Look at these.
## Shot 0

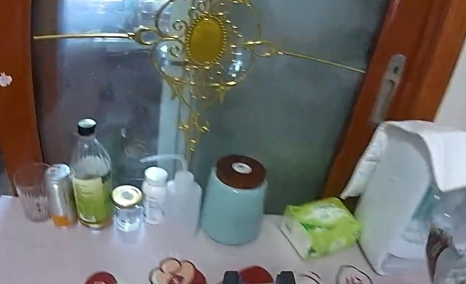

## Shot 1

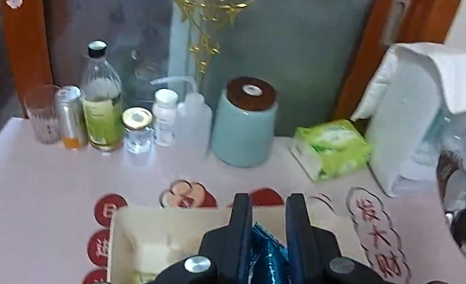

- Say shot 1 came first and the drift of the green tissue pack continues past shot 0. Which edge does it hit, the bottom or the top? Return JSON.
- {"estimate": "the bottom"}
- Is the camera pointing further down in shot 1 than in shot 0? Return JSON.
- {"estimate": "yes"}
